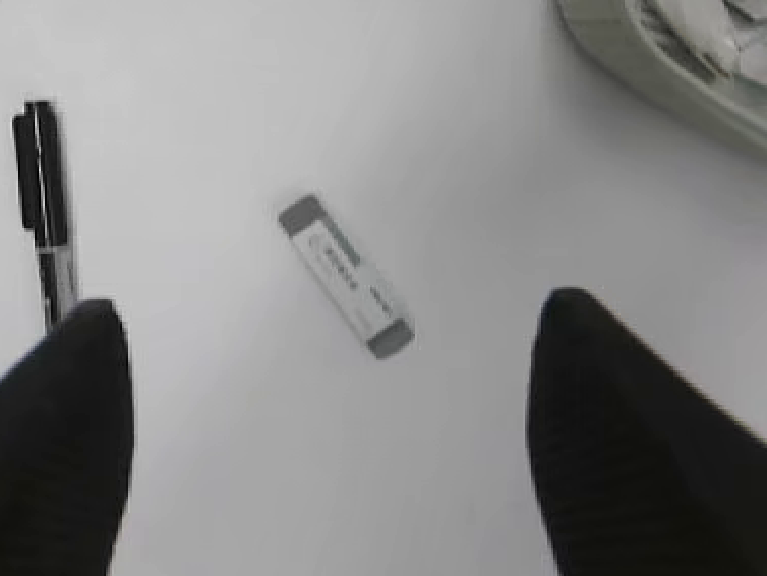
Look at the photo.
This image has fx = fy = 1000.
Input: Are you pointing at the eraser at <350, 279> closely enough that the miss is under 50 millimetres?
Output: nope
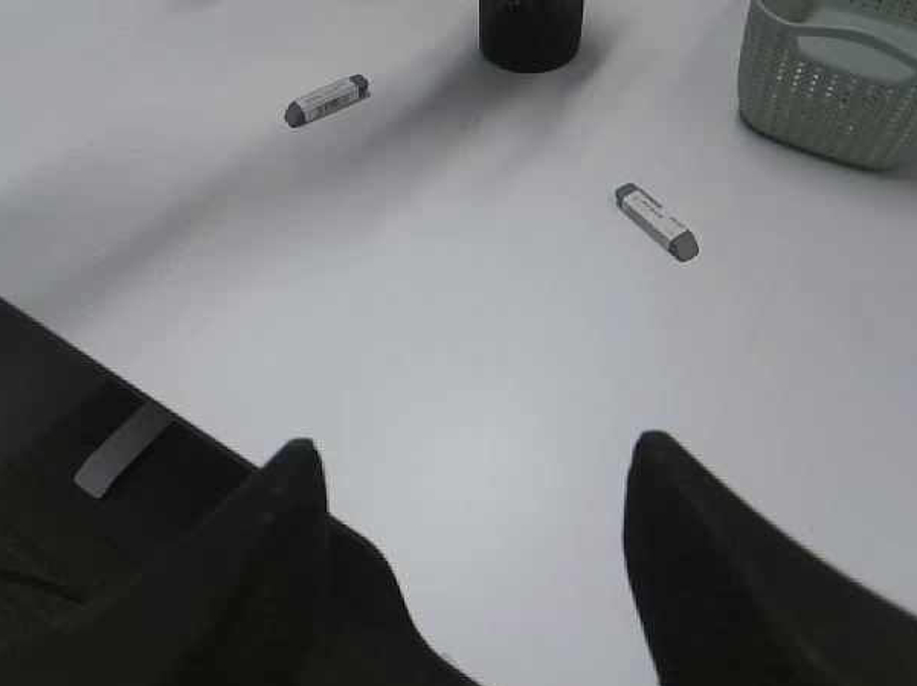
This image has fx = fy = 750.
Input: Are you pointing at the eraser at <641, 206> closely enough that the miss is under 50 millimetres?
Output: nope
